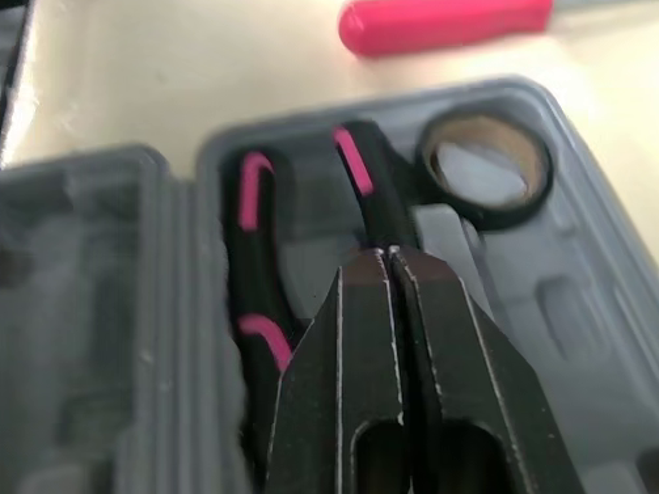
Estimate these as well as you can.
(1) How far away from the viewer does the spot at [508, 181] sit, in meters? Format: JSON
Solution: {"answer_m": 0.163}
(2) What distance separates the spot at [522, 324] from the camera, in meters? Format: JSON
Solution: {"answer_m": 0.140}
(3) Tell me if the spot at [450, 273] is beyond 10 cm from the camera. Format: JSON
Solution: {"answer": false}
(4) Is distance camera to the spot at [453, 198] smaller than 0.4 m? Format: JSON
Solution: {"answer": true}
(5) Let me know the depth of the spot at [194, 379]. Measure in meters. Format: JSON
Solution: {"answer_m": 0.132}
